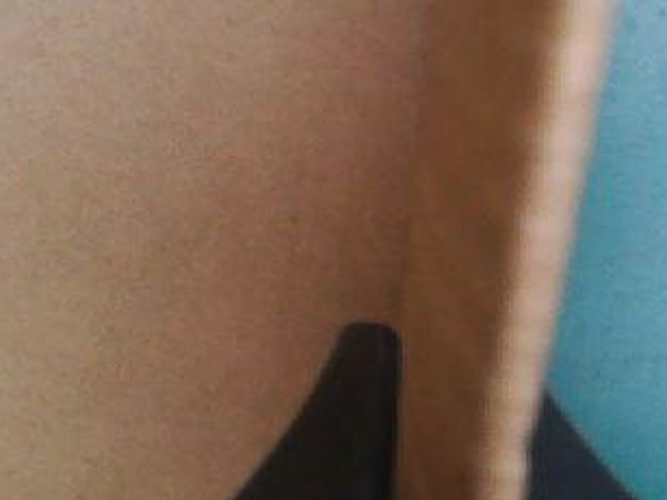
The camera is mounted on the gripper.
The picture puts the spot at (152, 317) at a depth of 6.8 in.
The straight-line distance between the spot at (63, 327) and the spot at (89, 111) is 1.4 in.
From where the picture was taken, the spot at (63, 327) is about 6.9 in away.
